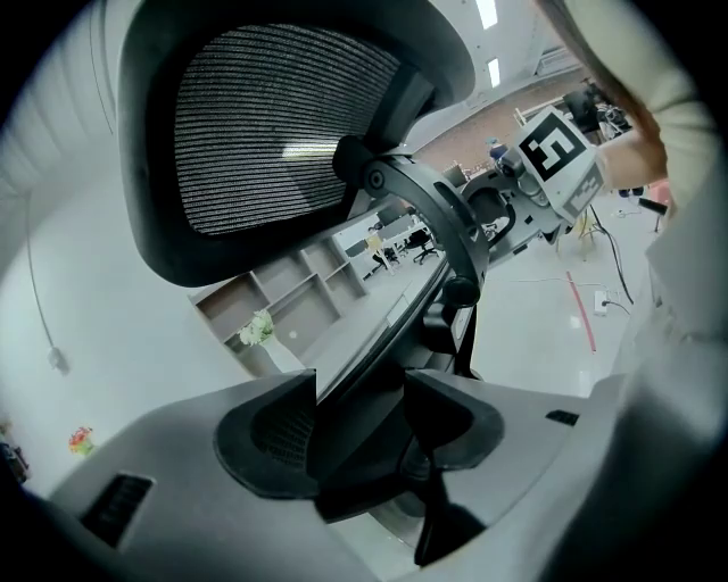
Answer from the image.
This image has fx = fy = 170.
Question: Not the pixel distance, the real one: how far is the spot at x=499, y=290 from the spot at x=518, y=313 (m)? No need to be exact. Just the number.
Answer: 0.39

Question: If I'm looking through this camera, how far away is the spot at x=237, y=332 (m)? No need to be exact. Just the number.
Answer: 0.69

Question: Which of the spot at x=347, y=271 or the spot at x=208, y=348 is the shorter distance from the camera?
Answer: spot at x=208, y=348

Question: Length of the straight line joining the spot at x=208, y=348 and the spot at x=347, y=271 (m)? No need to be exact. Just the number.
Answer: 0.93

